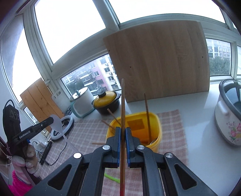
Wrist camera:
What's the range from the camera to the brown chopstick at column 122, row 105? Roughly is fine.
0.14 m
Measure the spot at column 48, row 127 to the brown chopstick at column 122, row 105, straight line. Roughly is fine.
0.80 m
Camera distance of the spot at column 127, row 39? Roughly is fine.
0.38 m
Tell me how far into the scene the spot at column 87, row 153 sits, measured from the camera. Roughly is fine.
0.38 m
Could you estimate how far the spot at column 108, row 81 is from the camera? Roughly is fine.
0.69 m
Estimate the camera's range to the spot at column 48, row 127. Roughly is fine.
0.60 m
